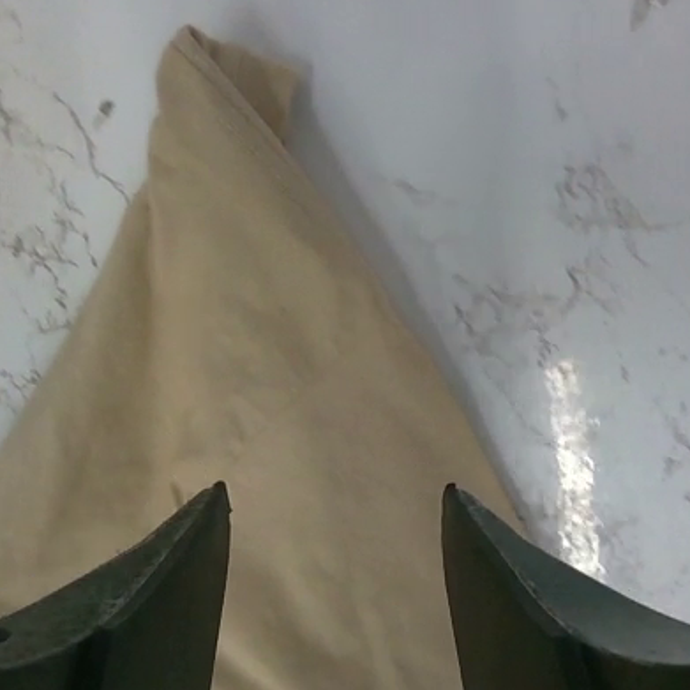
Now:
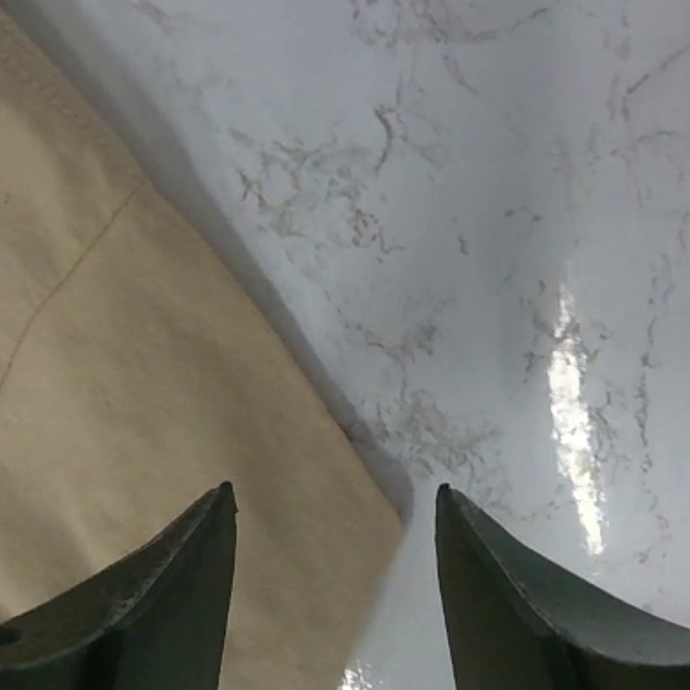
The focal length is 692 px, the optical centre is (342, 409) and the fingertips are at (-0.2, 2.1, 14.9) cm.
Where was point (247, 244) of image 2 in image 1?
[454, 359]
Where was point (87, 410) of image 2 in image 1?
[316, 478]
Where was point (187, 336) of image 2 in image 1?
[406, 425]
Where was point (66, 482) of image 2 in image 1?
[284, 537]
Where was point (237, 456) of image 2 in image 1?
[433, 525]
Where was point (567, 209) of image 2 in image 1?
out of view
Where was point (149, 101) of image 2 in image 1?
[392, 249]
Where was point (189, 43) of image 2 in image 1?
[431, 212]
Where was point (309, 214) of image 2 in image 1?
[506, 340]
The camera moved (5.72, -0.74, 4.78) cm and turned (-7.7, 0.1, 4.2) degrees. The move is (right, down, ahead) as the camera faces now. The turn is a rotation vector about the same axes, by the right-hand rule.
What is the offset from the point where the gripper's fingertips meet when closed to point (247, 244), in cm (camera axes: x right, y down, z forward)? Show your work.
In image 1: (454, 359)
Lens distortion: small
Without the rotation = (454, 359) rotated by (7.7, -0.1, -4.2) degrees = (447, 256)
Shift in x = 447 − 247 = 200 px
Pixels from centre = 447 − 342 = 105 px
Depth = (focal length × move right − pixels from centre × move ahead) ÷ shift = (692 × 5.72 − 105 × 4.78) ÷ 200 = (3958.24 − 501.9) ÷ 200 = 3456.34 ÷ 200 = 17.3 cm
Right of the camera = (x − centre x) × depth ÷ focal length = (247 − 342) × 17.3 ÷ 692 = -2.4 cm
Down from the camera = (y − centre y) × depth ÷ focal length = (244 − 409) × 17.3 ÷ 692 = -4.1 cm
Offset = (right, down, depth) − fingertips = (-2.4, -4.1, 17.3) − (-0.2, 2.1, 14.9) = (-2.2, -6.2, 2.4) cm
If I closed now, would that point be between the fingertips? no
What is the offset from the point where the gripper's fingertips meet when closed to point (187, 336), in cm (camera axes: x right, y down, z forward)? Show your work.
In image 1: (406, 425)
Lens distortion: small
Without the rotation = (406, 425) rotated by (7.7, -0.1, -4.2) degrees = (403, 327)
Shift in x = 403 − 187 = 216 px
Pixels from centre = 403 − 342 = 61 px
Depth = (focal length × move right − pixels from centre × move ahead) ÷ shift = (692 × 5.72 − 61 × 4.78) ÷ 216 = (3958.24 − 291.58) ÷ 216 = 3666.66 ÷ 216 = 17.0 cm
Right of the camera = (x − centre x) × depth ÷ focal length = (187 − 342) × 17.0 ÷ 692 = -3.8 cm
Down from the camera = (y − centre y) × depth ÷ focal length = (336 − 409) × 17.0 ÷ 692 = -1.8 cm
Offset = (right, down, depth) − fingertips = (-3.8, -1.8, 17.0) − (-0.2, 2.1, 14.9) = (-3.6, -3.9, 2.1) cm
If I closed now, would that point be between the fingertips? no
